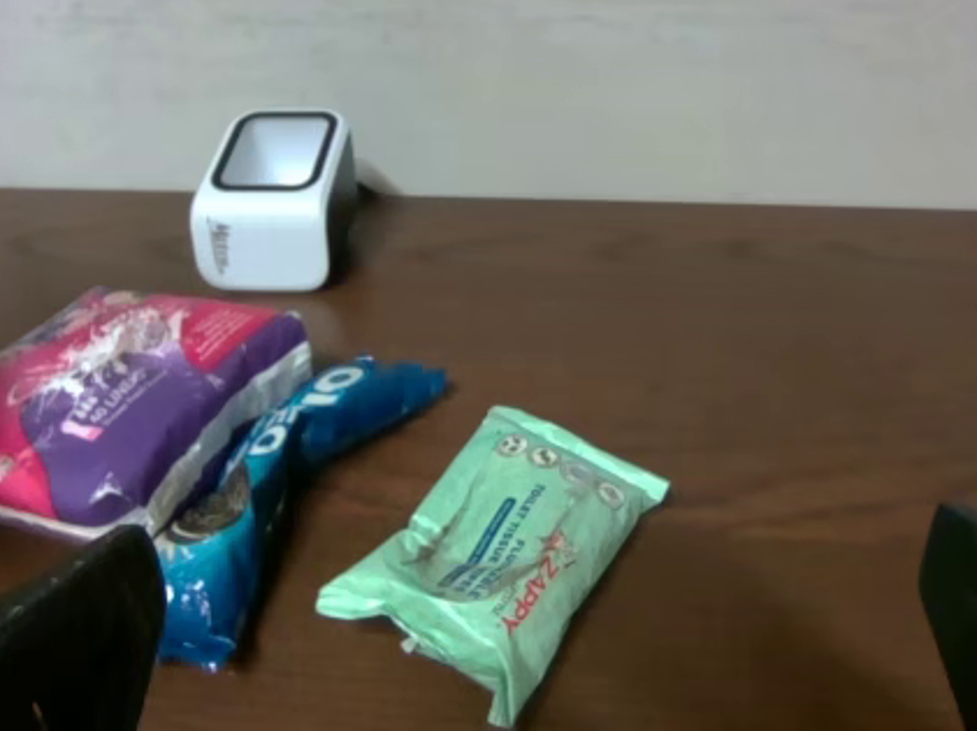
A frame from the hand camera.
> Looking at the image, how far left or right of the fingertips is the green pack? Measure in cm.
left by 1.7 cm
> How far forward until the jaws are level with the green pack? Measure in cm.
around 12.4 cm
